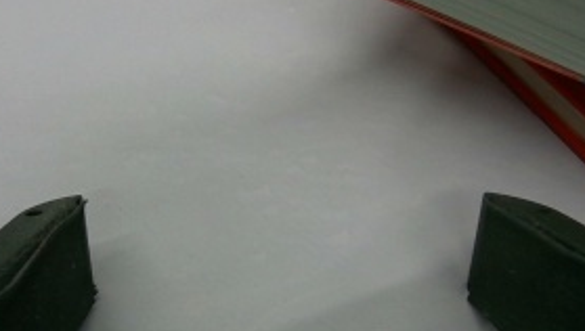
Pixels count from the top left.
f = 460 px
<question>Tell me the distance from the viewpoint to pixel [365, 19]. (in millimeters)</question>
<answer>143 mm or so.</answer>
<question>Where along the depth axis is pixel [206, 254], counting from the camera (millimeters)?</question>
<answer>That's 102 mm.</answer>
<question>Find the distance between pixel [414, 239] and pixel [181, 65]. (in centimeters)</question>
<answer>Looks like 7.8 cm.</answer>
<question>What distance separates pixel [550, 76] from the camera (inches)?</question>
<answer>Approximately 4.8 in.</answer>
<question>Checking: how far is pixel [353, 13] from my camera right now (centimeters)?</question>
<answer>Maybe 14.4 cm.</answer>
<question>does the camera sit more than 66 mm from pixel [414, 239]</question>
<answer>Yes.</answer>
